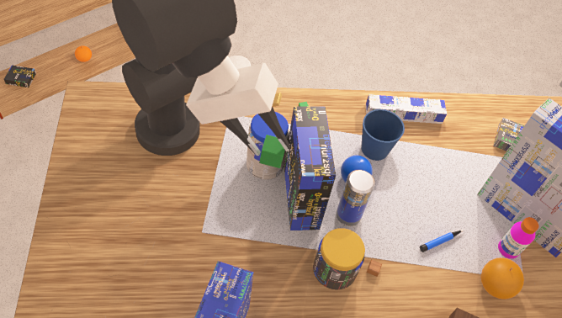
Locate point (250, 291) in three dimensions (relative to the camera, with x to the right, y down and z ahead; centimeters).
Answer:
(-5.2, 22.4, 98.0)

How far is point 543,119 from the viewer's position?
39.64 inches

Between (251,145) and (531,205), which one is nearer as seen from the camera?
(251,145)

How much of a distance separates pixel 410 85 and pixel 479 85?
0.315 m

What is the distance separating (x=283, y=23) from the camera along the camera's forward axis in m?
2.599

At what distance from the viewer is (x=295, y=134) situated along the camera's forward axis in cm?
105.8

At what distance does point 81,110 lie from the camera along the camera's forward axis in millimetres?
1280

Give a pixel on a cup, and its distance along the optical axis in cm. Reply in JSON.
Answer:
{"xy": [381, 130], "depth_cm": 128.5}

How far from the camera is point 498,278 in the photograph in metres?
1.059

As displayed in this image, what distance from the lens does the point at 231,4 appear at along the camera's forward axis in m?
0.698

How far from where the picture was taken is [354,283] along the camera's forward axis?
1.101m

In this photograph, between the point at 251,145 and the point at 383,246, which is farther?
the point at 383,246

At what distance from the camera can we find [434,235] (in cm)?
117.4

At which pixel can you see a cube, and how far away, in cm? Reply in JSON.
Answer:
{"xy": [272, 152], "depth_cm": 86.9}

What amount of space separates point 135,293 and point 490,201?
747 mm

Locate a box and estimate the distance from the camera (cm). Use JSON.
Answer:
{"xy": [309, 167], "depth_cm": 100.1}

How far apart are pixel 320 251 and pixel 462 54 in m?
1.840

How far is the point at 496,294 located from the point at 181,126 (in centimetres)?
70.9

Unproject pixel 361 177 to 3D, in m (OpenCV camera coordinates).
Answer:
(0.151, 0.034, 1.079)

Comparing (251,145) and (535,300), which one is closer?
(251,145)
